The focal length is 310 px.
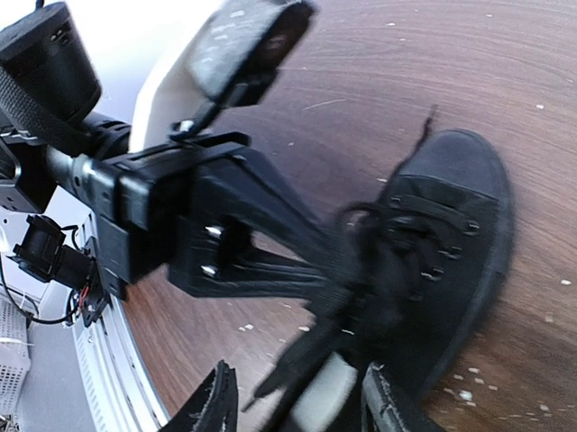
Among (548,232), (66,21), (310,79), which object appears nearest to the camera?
(66,21)

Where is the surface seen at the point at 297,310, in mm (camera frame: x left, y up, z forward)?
(-4, -73, 222)

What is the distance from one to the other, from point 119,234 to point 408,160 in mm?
172

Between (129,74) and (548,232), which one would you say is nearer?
(548,232)

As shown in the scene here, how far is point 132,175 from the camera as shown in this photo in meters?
0.10

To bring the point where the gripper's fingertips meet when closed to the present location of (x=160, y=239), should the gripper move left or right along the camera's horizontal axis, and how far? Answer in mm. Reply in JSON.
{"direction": "left", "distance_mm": 57}

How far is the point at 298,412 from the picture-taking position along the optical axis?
15.2 cm

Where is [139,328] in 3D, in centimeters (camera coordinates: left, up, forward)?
(17.8, -13.3, 30.7)

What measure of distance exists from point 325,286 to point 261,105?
334mm

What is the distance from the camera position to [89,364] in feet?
1.05

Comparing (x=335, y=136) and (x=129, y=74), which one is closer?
(x=335, y=136)

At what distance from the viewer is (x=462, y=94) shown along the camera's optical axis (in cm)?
23.9

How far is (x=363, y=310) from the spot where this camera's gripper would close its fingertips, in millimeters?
49

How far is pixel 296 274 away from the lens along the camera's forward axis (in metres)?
0.13

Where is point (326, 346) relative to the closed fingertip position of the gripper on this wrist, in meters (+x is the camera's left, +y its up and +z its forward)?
(-0.014, -0.007, 0.041)

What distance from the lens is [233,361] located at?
0.23 m

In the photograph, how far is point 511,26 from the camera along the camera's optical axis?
244mm

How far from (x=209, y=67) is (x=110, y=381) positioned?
1.206 ft

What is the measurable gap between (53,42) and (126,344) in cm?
32.7

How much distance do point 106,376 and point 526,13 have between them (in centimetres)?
68.4

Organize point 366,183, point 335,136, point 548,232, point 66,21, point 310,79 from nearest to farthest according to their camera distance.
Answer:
point 66,21 < point 548,232 < point 366,183 < point 335,136 < point 310,79

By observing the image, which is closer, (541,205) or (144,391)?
(541,205)

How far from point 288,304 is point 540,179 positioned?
0.21 m

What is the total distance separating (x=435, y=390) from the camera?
0.479 ft

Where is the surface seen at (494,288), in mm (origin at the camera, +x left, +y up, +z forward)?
(-110, -40, 138)

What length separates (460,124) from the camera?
0.23 metres

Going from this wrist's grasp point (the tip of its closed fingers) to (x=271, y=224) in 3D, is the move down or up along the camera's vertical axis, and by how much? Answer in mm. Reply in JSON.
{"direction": "up", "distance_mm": 51}
